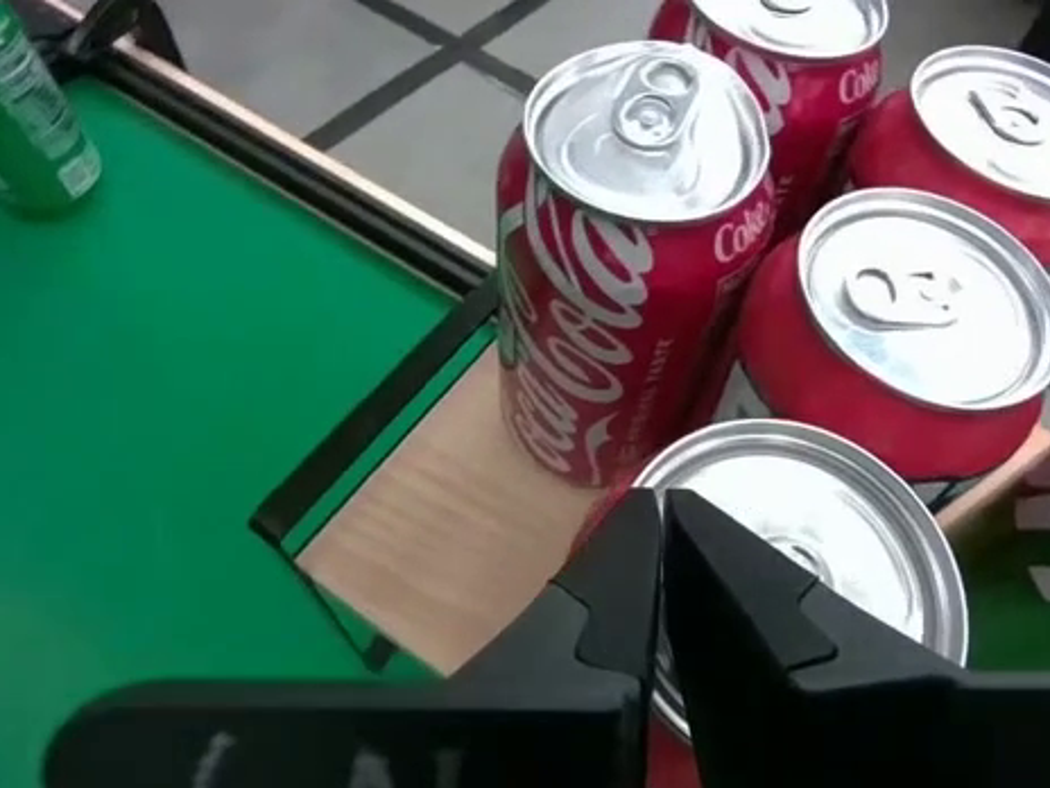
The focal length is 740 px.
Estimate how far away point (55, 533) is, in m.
0.358
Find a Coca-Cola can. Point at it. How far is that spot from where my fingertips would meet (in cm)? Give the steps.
Where the fingertips would meet: at (673, 525), depth ≈ 10.9 cm
Coca-Cola can: at (618, 250), depth ≈ 14.7 cm
Ahead = object depth − fingertip depth = 14.7 − 10.9 = 3.8 cm
Right of the fingertips ≈ -0.7 cm
Down from the fingertips ≈ -4.8 cm
Straight-line distance = √(ahead² + right² + down²) = √(3.8² + (-0.7)² + (-4.8)²) = 6.2 cm
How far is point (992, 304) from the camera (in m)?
0.142
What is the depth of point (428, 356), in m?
0.223
